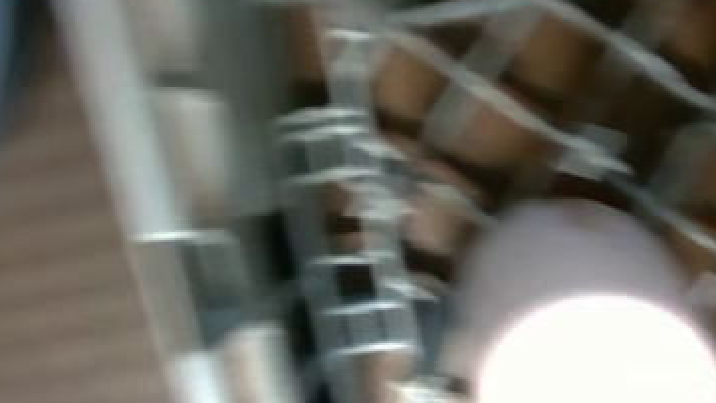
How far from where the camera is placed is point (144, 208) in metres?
0.168

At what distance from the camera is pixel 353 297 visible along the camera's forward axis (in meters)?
0.254

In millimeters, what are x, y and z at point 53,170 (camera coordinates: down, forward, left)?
(-12, 283, 124)

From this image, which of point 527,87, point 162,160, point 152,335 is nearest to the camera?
point 162,160

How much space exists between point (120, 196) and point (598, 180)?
0.189 meters

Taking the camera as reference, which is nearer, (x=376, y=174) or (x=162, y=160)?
(x=162, y=160)

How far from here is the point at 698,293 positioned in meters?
0.227

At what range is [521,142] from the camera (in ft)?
0.787

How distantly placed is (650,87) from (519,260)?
9.4 centimetres

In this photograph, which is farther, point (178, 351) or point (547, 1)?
point (547, 1)

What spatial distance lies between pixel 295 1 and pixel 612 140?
0.412 feet

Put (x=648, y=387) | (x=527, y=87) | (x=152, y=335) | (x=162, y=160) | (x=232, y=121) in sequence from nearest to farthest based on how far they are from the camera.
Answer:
(x=648, y=387), (x=162, y=160), (x=232, y=121), (x=527, y=87), (x=152, y=335)

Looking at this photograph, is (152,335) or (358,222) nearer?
(358,222)

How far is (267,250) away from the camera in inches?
8.66

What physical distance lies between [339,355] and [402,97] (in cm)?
10.1

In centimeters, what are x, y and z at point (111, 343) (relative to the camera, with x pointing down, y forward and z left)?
(6.1, 28.7, 10.4)

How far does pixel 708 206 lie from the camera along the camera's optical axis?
0.731ft

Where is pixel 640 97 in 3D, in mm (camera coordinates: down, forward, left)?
(-37, 228, -101)

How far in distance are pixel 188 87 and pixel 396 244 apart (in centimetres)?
9.9

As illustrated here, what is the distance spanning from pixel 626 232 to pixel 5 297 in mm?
257

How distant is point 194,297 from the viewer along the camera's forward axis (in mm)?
175

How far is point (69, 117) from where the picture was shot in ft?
0.916

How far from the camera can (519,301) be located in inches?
6.01
